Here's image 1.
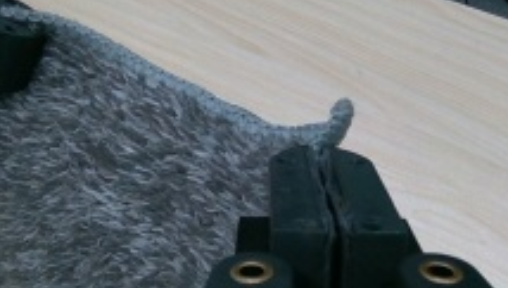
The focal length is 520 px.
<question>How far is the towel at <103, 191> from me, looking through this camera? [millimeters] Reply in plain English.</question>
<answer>As far as I can tell, the towel at <103, 191> is 153 millimeters from the camera.</answer>
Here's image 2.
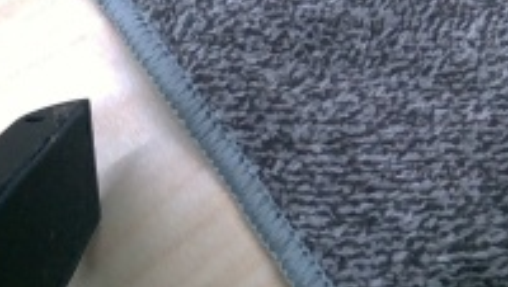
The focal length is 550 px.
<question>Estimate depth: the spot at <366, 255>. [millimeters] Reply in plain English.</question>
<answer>The camera is separated from the spot at <366, 255> by 89 millimeters.</answer>
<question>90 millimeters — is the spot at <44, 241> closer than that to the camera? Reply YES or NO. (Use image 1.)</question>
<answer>NO</answer>
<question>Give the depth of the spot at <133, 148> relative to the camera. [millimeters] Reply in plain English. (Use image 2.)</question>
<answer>The estimated depth of the spot at <133, 148> from the camera is 110 millimeters.</answer>
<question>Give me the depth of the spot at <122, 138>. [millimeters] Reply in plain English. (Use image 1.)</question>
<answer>The spot at <122, 138> appears at a camera distance of 149 millimeters.</answer>
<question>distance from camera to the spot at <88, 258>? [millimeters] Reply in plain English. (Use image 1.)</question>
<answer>The estimated depth of the spot at <88, 258> from the camera is 154 millimeters.</answer>
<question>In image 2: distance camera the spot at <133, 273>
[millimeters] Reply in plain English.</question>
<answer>Seen from the camera, the spot at <133, 273> lies at a depth of 103 millimeters.</answer>
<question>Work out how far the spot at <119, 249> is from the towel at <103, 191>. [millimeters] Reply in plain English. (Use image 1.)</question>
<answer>A string stretched from the spot at <119, 249> to the towel at <103, 191> would measure 17 millimeters.</answer>
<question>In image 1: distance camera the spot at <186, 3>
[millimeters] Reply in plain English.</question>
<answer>The distance from the camera to the spot at <186, 3> comes out to 387 millimeters.</answer>
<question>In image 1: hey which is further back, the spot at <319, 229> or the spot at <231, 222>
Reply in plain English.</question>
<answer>Ranking the spot at <319, 229> and the spot at <231, 222> by depth, the farther comes out as the spot at <231, 222>.</answer>
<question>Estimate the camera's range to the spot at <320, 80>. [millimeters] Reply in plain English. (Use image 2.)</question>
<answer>The spot at <320, 80> appears at a camera distance of 98 millimeters.</answer>
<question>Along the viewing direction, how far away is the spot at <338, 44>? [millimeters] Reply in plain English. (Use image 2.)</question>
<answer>The camera is separated from the spot at <338, 44> by 99 millimeters.</answer>
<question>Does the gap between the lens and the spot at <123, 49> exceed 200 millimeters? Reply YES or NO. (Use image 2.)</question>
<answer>NO</answer>
